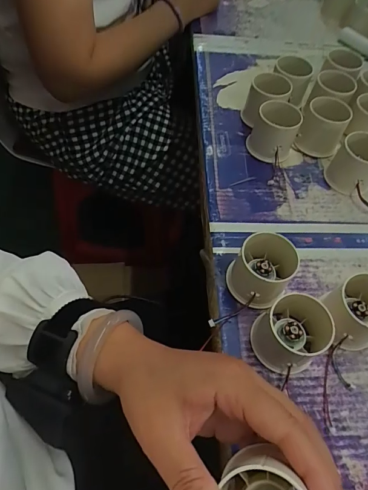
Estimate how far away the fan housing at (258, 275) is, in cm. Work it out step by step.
Opposite edges: (283, 236), (240, 302)
Physical span ≈ 7.3 cm
Span in pixels = √((283 - 240)² + (302 - 236)²) = 79 px
Focal length ≈ 350 px
Distance = focal length · physical span / span in pixels = 350 · 7.3 / 79 = 32.3 cm
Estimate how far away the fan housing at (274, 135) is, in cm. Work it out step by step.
Opposite edges: (286, 102), (261, 161)
Physical span ≈ 7.8 cm
Span in pixels = √((286 - 261)² + (161 - 102)²) = 64 px
Distance = focal length · physical span / span in pixels = 350 · 7.8 / 64 = 42.7 cm
